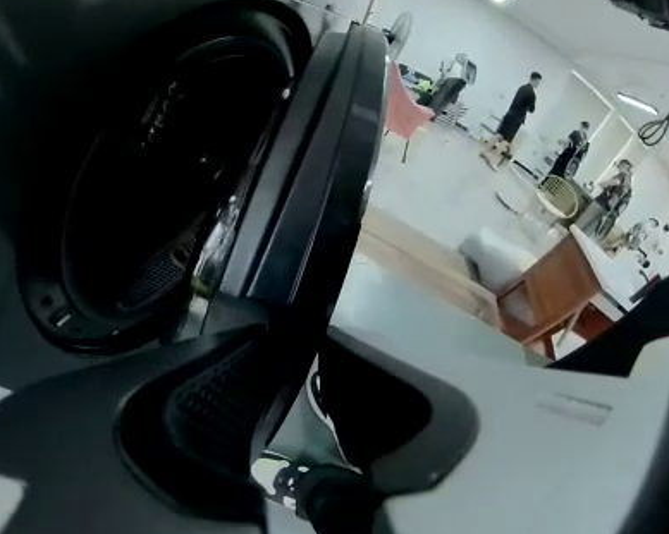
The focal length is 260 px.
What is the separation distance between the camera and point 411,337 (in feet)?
2.90

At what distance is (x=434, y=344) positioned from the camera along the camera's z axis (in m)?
0.90

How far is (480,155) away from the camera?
4001mm

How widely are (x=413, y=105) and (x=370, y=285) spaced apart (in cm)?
185.7

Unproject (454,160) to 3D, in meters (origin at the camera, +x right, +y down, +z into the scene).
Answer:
(1.656, -1.347, 3.207)

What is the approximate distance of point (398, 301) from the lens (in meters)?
0.95

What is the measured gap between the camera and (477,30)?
3198 millimetres

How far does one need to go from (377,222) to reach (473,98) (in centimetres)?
462.8

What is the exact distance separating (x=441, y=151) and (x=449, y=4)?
9.627 ft

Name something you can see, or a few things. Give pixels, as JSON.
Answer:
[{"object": "door", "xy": [294, 186]}]

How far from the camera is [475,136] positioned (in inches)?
181.17

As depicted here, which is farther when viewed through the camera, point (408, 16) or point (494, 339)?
point (408, 16)

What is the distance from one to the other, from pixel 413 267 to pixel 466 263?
602mm

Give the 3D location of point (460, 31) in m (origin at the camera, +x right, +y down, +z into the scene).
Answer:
(2.452, -3.936, 3.290)

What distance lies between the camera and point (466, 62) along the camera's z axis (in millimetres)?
3392

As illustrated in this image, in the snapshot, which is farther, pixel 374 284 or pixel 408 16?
pixel 408 16

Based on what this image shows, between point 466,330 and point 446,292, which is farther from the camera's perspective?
point 446,292

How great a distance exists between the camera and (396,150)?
258.4 cm
